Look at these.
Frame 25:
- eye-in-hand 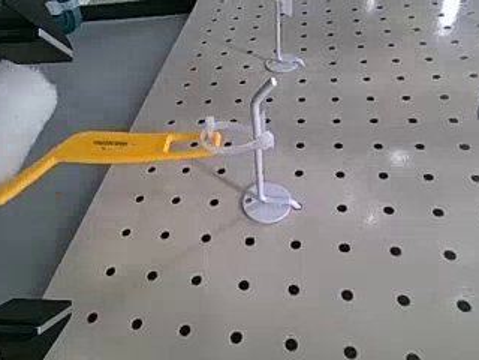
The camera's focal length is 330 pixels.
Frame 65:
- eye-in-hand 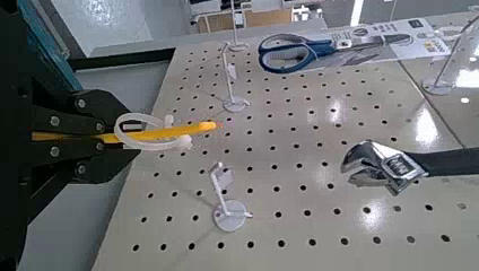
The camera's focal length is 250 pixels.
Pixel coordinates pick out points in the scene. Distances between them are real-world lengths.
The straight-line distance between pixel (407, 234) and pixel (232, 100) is 25.9 centimeters.
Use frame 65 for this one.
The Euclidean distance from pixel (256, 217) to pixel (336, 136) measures 14.4 centimeters.
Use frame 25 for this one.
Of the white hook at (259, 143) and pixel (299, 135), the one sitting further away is pixel (299, 135).
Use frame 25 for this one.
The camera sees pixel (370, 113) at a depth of 27.0 centimeters.
